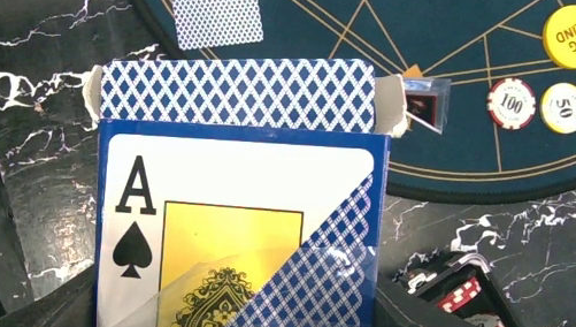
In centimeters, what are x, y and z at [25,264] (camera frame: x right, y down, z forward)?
(-18.3, 7.0, 32.6)

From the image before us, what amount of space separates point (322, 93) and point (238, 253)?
0.129 ft

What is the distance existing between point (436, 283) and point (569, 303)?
5.51 inches

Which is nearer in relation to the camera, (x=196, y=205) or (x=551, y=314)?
(x=196, y=205)

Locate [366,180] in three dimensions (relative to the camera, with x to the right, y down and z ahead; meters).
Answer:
(0.016, 0.004, 0.108)

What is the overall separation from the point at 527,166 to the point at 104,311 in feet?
1.256

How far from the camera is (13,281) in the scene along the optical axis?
327 millimetres

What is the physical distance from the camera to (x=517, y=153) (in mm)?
412

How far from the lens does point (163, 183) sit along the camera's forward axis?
10.9 centimetres

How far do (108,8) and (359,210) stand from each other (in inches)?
12.36

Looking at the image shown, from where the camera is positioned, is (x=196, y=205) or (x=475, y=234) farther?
(x=475, y=234)

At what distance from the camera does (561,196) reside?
1.382 ft

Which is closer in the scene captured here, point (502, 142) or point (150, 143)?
point (150, 143)

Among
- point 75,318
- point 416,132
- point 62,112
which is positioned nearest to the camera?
point 75,318

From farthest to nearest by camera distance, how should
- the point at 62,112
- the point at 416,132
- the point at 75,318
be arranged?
the point at 416,132 > the point at 62,112 > the point at 75,318

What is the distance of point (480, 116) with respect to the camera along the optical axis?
408 millimetres

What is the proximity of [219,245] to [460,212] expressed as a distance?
329 mm

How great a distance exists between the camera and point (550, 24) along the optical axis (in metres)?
0.426

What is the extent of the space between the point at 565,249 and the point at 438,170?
0.415 ft

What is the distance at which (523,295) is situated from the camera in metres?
0.406

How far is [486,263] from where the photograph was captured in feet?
1.197

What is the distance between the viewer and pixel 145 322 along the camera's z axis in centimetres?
10.5

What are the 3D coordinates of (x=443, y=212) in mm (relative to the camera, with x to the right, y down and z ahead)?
(119, 39, 398)
